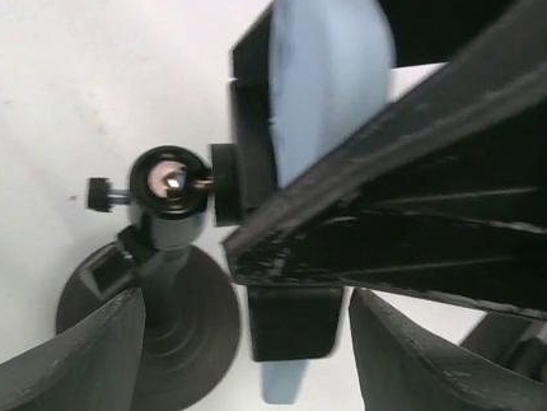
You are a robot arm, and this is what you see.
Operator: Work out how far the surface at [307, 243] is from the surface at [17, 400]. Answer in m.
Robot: 0.060 metres
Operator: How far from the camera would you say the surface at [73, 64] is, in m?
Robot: 0.373 metres
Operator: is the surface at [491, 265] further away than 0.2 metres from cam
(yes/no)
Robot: No
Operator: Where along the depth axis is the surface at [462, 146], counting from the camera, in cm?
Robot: 8.1 centimetres
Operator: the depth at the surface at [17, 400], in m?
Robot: 0.069 metres
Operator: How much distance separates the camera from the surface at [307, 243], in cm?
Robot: 10.4 centimetres
